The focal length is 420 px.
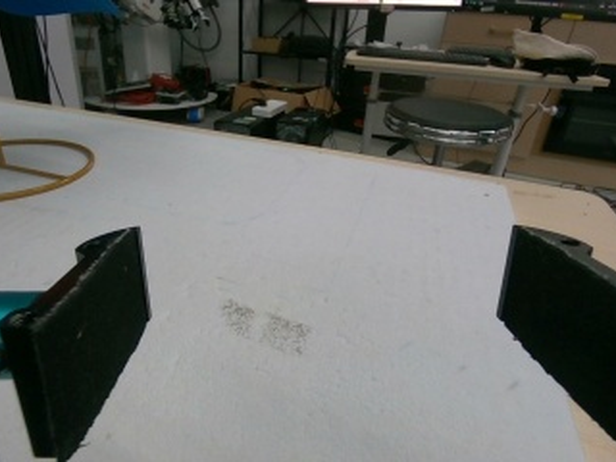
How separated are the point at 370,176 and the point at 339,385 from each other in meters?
0.271

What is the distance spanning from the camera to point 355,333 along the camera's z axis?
22.0cm

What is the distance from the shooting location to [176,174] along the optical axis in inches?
15.38

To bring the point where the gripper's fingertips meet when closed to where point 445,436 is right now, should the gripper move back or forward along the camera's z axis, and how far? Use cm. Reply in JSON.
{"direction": "forward", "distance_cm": 5.9}

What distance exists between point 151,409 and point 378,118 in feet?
6.049

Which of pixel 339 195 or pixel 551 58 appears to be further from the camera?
pixel 551 58

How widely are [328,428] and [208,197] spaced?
0.757 ft

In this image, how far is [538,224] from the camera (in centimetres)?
40.9

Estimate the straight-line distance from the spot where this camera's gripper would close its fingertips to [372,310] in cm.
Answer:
13.5

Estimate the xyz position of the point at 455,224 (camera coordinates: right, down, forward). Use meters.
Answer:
(0.118, -0.006, 0.346)

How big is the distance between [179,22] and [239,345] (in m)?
3.069

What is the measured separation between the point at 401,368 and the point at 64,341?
0.168 m

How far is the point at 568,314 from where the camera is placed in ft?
0.277

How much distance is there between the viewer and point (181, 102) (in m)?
2.830

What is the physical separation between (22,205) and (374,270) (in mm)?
272

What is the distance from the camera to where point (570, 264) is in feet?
0.275

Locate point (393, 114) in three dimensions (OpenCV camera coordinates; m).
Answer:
(0.216, -0.298, 1.084)

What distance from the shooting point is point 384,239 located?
31.2 centimetres

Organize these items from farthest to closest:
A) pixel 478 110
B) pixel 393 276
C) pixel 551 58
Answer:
pixel 551 58, pixel 478 110, pixel 393 276

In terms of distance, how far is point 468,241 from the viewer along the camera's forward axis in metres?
0.322

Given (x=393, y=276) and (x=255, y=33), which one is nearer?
(x=393, y=276)

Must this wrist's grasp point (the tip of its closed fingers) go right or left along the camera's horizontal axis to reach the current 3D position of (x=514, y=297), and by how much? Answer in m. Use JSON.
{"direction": "right", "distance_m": 0.047}

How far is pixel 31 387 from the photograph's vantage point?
0.058 meters

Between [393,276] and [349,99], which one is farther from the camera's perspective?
[349,99]

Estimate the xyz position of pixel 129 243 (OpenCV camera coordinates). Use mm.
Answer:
(-39, 3, 88)

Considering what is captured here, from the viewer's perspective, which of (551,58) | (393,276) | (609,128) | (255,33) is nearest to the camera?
(393,276)

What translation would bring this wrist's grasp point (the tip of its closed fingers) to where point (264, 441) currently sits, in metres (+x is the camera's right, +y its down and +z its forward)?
(-0.018, 0.075, 0.048)
